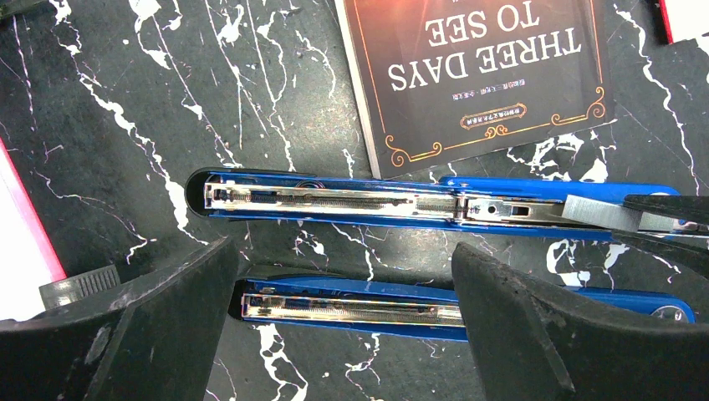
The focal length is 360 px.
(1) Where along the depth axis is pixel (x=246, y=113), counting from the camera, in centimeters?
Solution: 20.2 centimeters
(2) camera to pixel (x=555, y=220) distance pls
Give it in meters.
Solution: 0.193 meters
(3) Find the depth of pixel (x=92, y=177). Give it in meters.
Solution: 0.202 meters
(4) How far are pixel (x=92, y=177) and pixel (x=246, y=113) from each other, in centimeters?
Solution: 9.4 centimeters
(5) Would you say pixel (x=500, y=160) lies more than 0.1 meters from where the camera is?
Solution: yes
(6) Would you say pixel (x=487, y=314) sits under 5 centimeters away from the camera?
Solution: no
